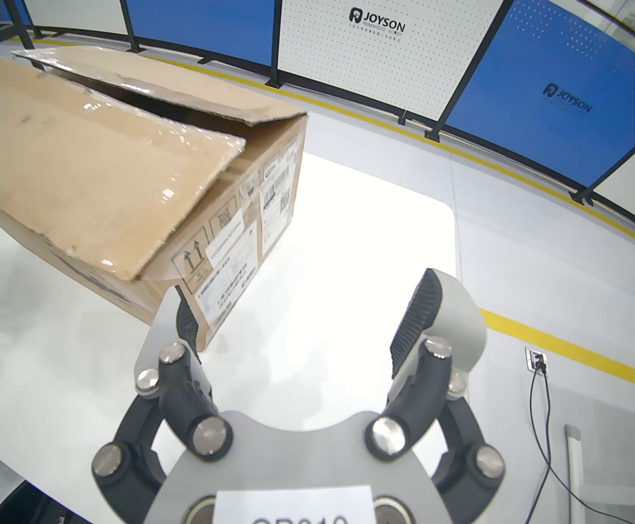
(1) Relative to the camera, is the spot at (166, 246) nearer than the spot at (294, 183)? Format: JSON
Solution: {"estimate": true}
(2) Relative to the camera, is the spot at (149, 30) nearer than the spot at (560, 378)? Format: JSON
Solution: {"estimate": false}
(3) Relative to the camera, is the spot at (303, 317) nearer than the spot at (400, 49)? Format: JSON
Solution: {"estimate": true}
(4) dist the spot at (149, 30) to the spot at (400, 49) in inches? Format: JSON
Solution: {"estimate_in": 87.9}
